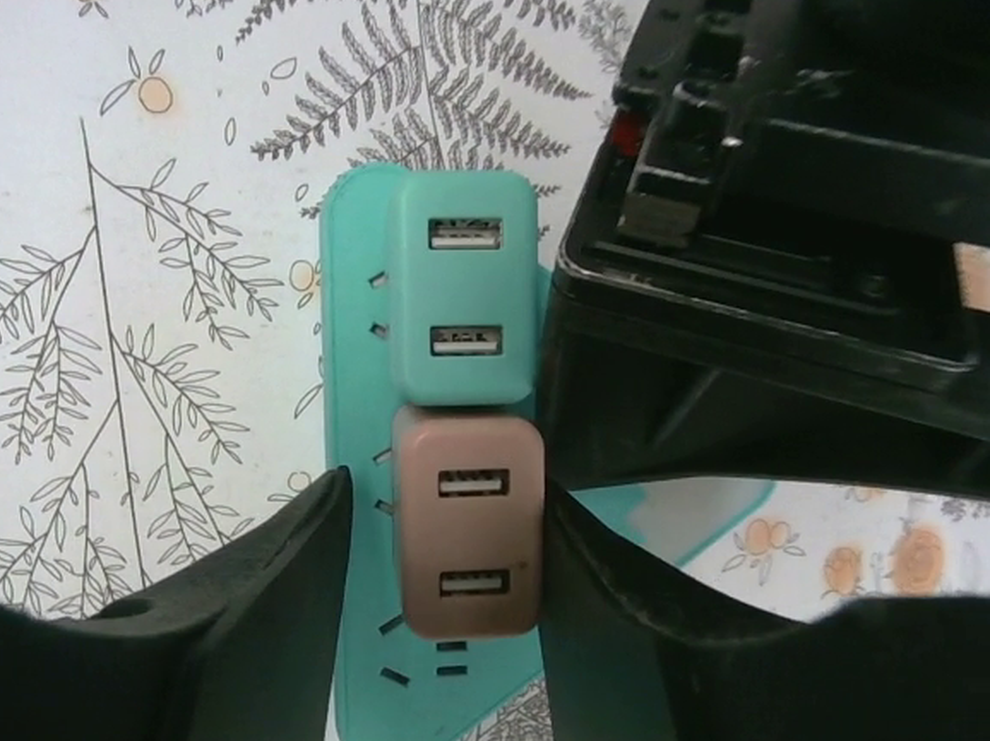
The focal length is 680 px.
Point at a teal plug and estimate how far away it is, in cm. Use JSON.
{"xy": [463, 269], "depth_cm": 11.8}
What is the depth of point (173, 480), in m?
0.176
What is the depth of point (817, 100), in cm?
7.9
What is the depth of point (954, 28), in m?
0.075
